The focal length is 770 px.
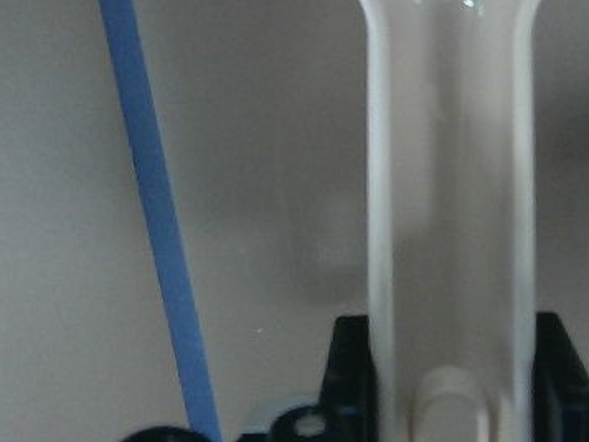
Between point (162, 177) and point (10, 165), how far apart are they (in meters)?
0.047

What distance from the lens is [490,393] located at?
15.1 centimetres

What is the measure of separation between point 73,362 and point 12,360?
2.0cm

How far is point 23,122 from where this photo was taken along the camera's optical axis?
246mm

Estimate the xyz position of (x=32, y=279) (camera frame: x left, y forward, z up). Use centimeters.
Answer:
(8.3, 26.0, -1.8)

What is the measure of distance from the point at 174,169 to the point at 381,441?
0.127 m

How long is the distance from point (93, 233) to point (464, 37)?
0.147m

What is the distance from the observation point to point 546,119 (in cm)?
22.7

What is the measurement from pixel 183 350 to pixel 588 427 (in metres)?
0.172

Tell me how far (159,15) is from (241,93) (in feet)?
0.108

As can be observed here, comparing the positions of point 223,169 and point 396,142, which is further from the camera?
point 223,169

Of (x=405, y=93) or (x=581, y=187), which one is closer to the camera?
(x=405, y=93)

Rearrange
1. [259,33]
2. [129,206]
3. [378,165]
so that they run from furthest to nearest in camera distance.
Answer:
[129,206] > [259,33] > [378,165]

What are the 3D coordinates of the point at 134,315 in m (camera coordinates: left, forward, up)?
(0.051, 0.260, -0.030)

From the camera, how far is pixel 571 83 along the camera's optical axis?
0.223 metres

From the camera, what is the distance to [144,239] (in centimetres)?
25.2

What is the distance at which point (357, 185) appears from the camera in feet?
0.785

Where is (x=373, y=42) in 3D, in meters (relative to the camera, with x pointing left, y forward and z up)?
(-0.015, 0.148, 0.035)

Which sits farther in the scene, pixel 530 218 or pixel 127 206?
pixel 127 206

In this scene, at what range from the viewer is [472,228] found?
6.00 inches

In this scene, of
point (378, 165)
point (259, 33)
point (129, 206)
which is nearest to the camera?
point (378, 165)

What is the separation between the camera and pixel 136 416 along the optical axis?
27.0cm

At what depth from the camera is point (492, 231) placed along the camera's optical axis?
0.493 feet
